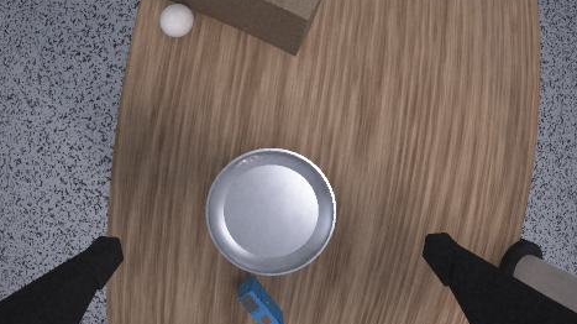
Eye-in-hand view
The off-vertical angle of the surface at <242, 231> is 90°.
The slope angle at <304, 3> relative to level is 0°.
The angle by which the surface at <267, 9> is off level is 90°.
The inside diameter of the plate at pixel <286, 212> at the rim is 15.5 centimetres.
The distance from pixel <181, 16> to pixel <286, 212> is 27.1 centimetres.
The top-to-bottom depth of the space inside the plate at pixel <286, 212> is 1.1 centimetres.
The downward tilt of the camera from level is 85°.
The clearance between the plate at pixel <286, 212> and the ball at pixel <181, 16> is 16.6 centimetres.
